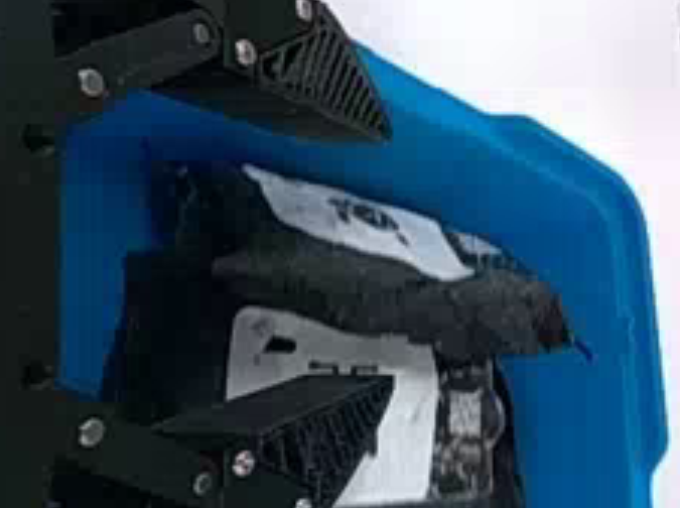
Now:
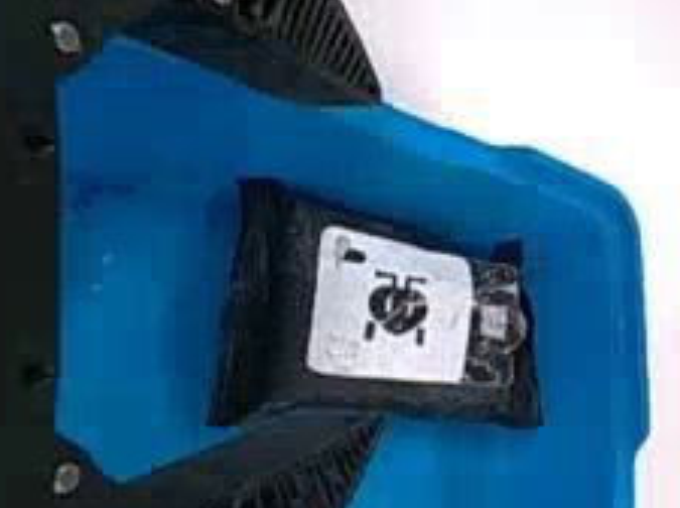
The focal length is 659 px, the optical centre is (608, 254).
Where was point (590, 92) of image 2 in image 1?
[578, 108]
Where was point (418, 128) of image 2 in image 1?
[402, 81]
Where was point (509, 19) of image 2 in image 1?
[494, 26]
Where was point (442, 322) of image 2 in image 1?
moved
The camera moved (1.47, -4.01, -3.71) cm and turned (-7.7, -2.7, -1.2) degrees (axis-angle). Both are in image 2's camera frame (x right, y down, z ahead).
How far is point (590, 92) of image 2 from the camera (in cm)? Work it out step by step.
Match in image 1: (578, 108)
Lens distortion: small
With the camera's turn undone = (578, 108) rotated by (7.7, 2.7, 1.2) degrees = (613, 12)
Shift in y = 12 − 92 = -80 px
Pixels from centre = 12 − 254 = -242 px
Depth = (focal length × move down − pixels from centre × move ahead) ÷ shift = (659 × (-4.01) − (-242) × (-3.71)) ÷ (-80) = (-2642.59 − 897.82) ÷ (-80) = -3540.41 ÷ (-80) = 44.3 cm
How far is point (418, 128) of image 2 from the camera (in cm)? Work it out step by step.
Match in image 1: (402, 81)
Lens distortion: small
With the camera's turn undone = (402, 81) rotated by (7.7, 2.7, 1.2) degrees = (432, -19)
Shift in y = -19 − 128 = -147 px
Pixels from centre = -19 − 254 = -273 px
Depth = (focal length × move down − pixels from centre × move ahead) ÷ shift = (659 × (-4.01) − (-273) × (-3.71)) ÷ (-147) = (-2642.59 − 1012.83) ÷ (-147) = -3655.42 ÷ (-147) = 24.9 cm
